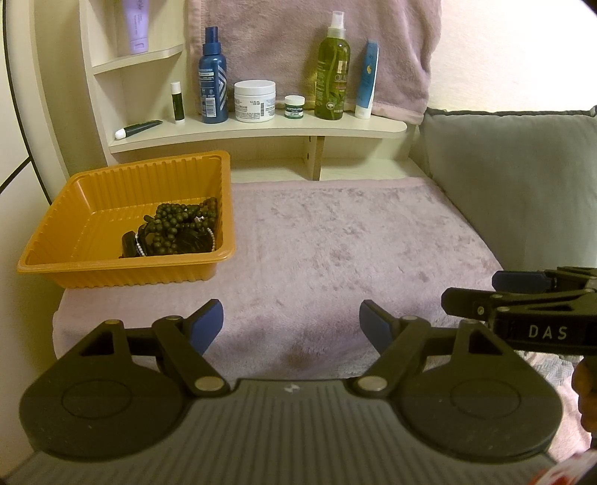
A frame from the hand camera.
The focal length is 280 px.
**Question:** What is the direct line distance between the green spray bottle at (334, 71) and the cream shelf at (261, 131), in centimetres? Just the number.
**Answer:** 14.6

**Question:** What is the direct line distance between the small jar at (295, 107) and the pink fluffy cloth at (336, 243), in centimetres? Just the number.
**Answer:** 22.1

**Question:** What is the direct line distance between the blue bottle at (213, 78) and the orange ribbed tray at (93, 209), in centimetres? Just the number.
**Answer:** 28.0

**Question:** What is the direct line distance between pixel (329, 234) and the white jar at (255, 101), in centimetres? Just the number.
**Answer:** 22.0

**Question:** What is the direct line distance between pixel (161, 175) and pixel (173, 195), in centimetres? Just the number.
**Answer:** 3.7

